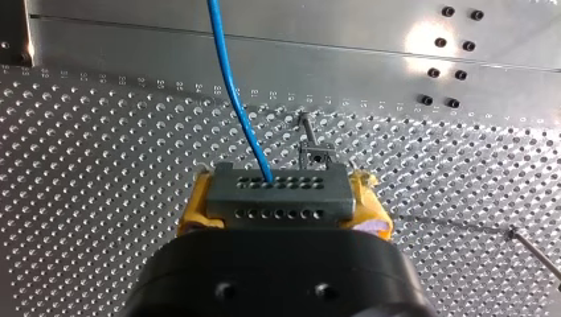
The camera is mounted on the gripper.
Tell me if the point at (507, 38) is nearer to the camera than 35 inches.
yep
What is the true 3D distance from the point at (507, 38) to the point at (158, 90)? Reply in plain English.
About 14.6 inches apart.
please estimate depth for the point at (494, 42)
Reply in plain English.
It's 16.3 inches away.
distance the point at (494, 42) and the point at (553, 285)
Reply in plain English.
I get 13.9 inches.
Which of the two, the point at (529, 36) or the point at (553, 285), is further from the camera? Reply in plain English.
I think the point at (553, 285).
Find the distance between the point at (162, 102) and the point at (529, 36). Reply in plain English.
About 15.5 inches apart.
